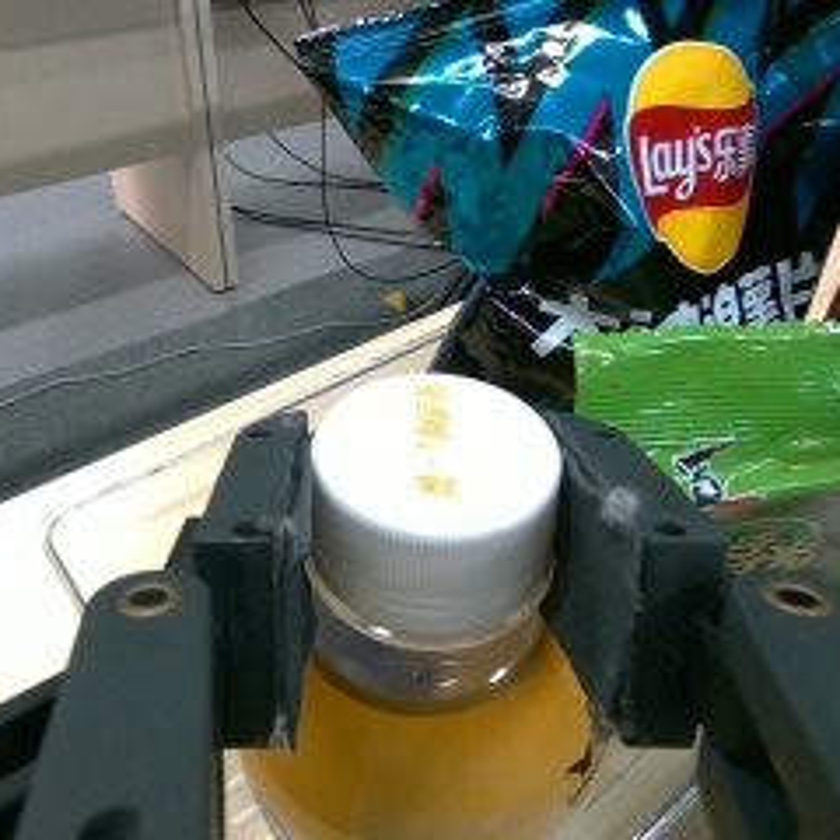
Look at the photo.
Question: Compared to the white cap seen at 474,463, is the crisp bag seen at 603,138 more to the left or to the right in this photo?
A: left
B: right
Answer: B

Question: Please say whether the bottle appears left or right of the crisp bag seen at 603,138 in the photo.
A: right
B: left
Answer: B

Question: If the gripper fingers can only open to 0.047 metres, is the white cap seen at 474,463 too wide to fit between them?
A: No
B: Yes
Answer: A

Question: Camera-relative depth: does the crisp bag seen at 603,138 move closer or farther to get to the white cap seen at 474,463?
A: closer
B: farther
Answer: A

Question: Pick farther or closer: relative to the camera, which way must the crisp bag seen at 603,138 move to reach the bottle?
A: farther
B: closer
Answer: B

Question: If the robot picked up the crisp bag seen at 603,138 and carried it over to the bottle, would it move up or down in the image?
A: up
B: down
Answer: B

Question: With the white cap seen at 474,463 as the fixed target, is the crisp bag seen at 603,138 moved down or up in the image?
A: down
B: up
Answer: A

